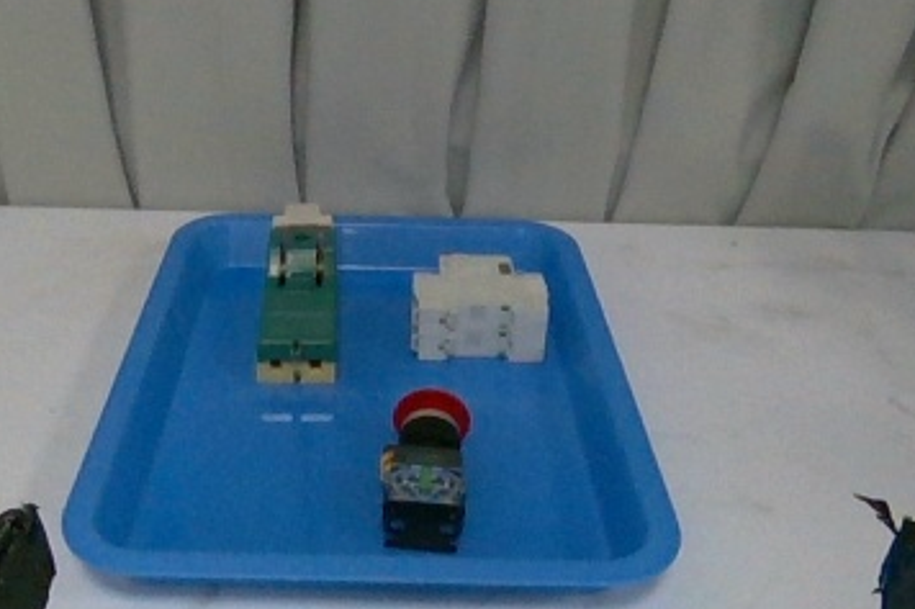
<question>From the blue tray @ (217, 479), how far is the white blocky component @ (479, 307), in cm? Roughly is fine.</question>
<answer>Estimated: 18 centimeters.</answer>
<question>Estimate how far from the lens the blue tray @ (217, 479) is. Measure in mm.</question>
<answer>It's roughly 503 millimeters from the lens.</answer>
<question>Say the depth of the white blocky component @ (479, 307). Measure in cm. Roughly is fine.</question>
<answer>I'd say 58 centimeters.</answer>
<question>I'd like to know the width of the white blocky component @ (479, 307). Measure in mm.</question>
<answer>I'd put it at 75 millimeters.</answer>
